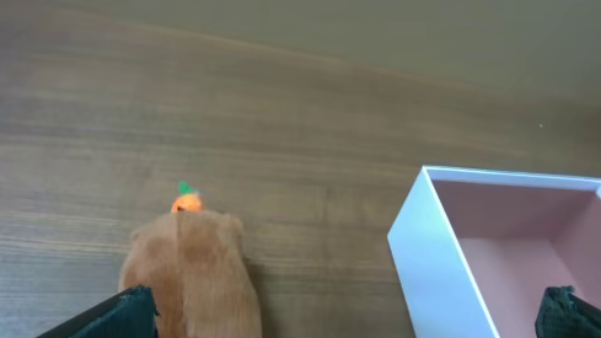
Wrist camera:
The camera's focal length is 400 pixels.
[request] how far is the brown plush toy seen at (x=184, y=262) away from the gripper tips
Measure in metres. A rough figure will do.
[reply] 0.14 metres.
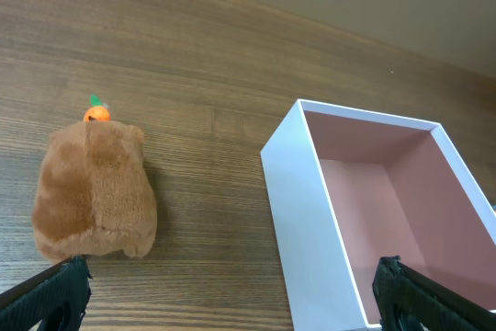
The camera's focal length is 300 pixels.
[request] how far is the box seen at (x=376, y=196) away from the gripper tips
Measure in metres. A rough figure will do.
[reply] 0.33 metres.
